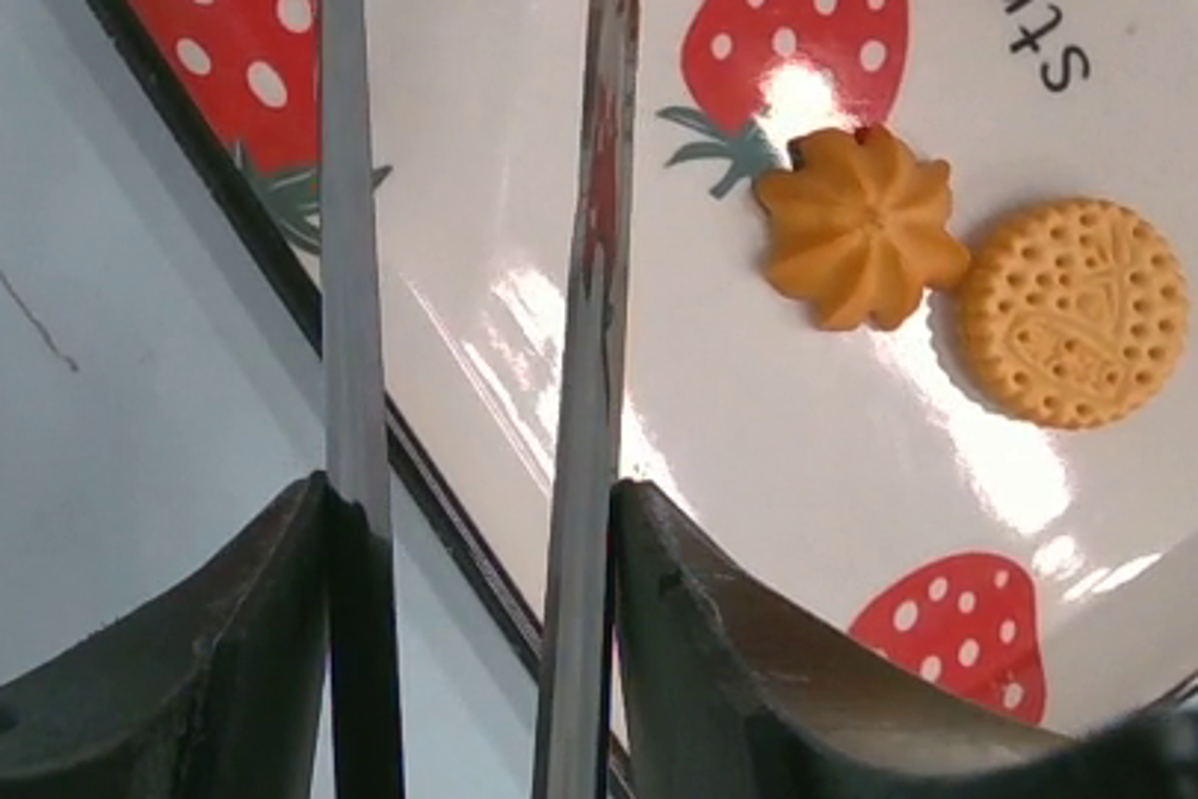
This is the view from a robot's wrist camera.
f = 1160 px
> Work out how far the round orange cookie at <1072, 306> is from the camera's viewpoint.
9in, roughly.
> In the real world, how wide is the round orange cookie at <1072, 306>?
Maybe 2in.
